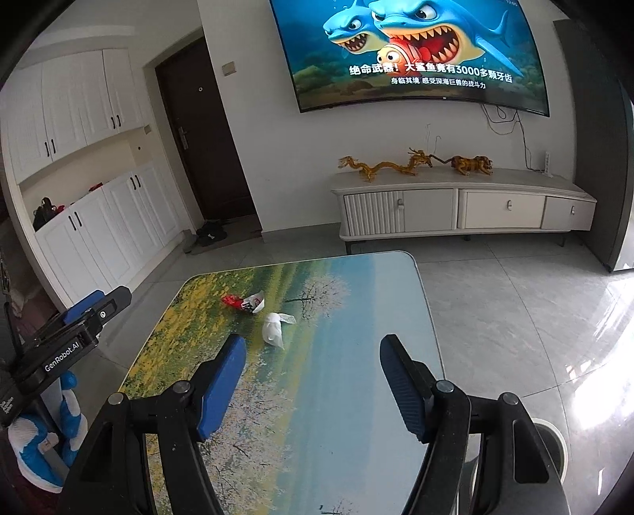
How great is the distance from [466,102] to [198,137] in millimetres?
2198

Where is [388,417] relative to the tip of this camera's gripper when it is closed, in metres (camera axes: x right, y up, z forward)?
(0.089, -0.131, 0.116)

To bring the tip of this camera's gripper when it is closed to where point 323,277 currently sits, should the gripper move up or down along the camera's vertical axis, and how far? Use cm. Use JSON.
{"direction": "up", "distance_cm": 3.3}

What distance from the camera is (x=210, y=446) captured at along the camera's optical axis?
24.9 centimetres

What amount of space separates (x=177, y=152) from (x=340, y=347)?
2523 mm

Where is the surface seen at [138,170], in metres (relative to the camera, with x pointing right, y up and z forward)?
(-1.592, 0.965, 1.648)

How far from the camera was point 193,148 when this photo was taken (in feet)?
6.398

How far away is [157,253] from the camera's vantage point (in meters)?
1.964

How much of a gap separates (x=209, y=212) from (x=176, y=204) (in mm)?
376

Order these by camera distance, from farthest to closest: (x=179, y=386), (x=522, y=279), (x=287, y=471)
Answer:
(x=522, y=279)
(x=287, y=471)
(x=179, y=386)

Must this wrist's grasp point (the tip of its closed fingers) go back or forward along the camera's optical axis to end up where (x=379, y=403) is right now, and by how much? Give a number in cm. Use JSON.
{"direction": "forward", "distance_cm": 13.4}

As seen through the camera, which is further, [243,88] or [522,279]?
[243,88]

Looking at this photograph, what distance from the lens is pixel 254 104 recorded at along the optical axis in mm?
1142

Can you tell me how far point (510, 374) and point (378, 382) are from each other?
69.5 centimetres

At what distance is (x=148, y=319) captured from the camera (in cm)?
135.6

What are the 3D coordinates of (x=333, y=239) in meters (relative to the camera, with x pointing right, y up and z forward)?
(0.134, 0.230, 1.542)

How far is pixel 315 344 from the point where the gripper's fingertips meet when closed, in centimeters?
24.3

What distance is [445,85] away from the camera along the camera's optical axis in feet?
2.677

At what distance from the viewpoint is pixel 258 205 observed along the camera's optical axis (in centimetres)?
158.7

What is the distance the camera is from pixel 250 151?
134.3cm

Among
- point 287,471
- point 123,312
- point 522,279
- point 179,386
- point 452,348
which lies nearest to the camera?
point 179,386

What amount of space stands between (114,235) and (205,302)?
170.5 cm

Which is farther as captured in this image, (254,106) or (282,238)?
(282,238)

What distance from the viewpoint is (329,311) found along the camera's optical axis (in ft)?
1.350

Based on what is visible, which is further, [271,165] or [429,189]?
[271,165]

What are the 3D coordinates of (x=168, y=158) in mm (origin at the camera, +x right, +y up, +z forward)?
(-1393, 1138, 1859)

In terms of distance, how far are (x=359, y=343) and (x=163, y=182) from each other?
2.467 m
